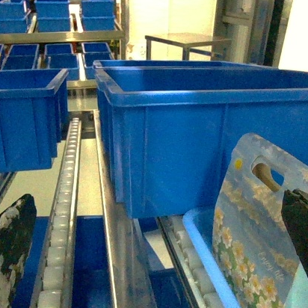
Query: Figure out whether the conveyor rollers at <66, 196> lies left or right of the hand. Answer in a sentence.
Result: To grasp the conveyor rollers at <66, 196>, the jaws have to slide left.
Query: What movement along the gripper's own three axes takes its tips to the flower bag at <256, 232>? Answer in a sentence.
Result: In the tool frame, the flower bag at <256, 232> is offset from the fingertips by 0.097m right, 0.140m down and 0.107m forward.
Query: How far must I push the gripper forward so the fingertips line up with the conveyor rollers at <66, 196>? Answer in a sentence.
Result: To be level with the conveyor rollers at <66, 196>, the gripper must still advance 0.319m.
